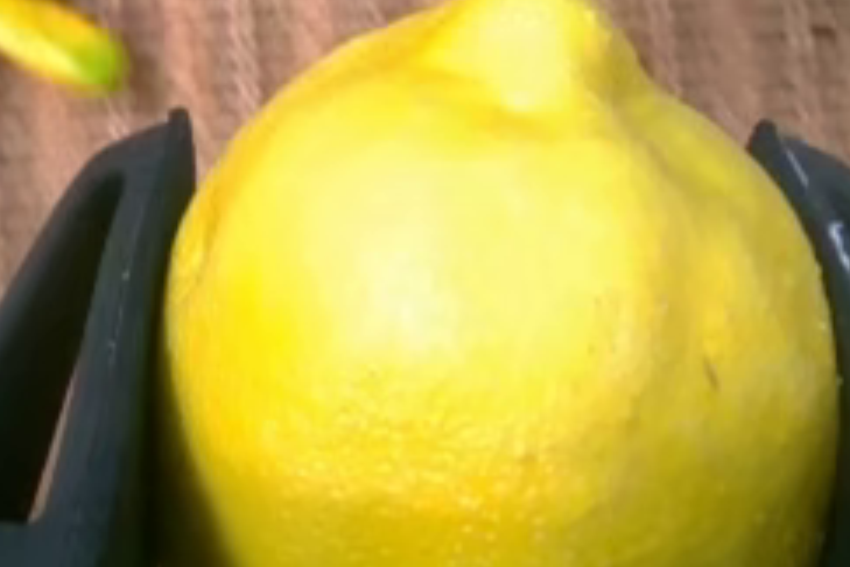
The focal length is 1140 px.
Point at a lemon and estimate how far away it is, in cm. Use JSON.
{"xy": [501, 379], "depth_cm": 8.6}
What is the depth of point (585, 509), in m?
0.087
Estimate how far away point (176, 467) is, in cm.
10.1
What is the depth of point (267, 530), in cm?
9.4
